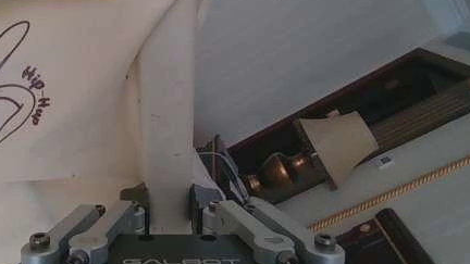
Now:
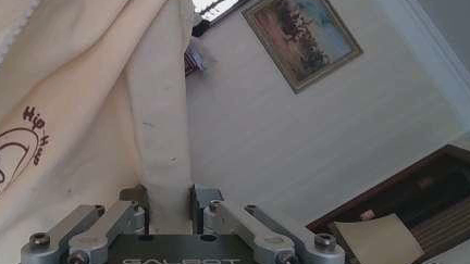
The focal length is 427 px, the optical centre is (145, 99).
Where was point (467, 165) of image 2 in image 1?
[433, 68]
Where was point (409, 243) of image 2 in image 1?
[367, 140]
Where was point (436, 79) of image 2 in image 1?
out of view
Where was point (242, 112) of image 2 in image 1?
[219, 11]
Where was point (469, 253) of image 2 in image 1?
[419, 148]
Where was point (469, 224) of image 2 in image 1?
[424, 122]
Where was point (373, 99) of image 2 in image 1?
[352, 0]
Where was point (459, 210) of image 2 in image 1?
[418, 109]
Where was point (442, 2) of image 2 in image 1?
out of view
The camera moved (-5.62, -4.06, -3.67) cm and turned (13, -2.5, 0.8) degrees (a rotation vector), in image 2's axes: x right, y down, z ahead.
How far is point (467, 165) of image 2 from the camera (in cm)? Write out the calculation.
In image 1: (433, 68)
Lens distortion: small
Corrected for the turn = (433, 68) rotated by (-13, 2.5, -0.8) degrees = (464, 162)
Parallax in x = 464 - 467 = -3 px, too small to triangulate
Depth ≈ 295.3 cm
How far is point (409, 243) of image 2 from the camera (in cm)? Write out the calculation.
In image 1: (367, 140)
Lens distortion: small
Corrected for the turn = (367, 140) rotated by (-13, 2.5, -0.8) degrees = (404, 241)
Parallax in x = 404 - 409 = -5 px, too small to triangulate
Depth ≈ 207.2 cm
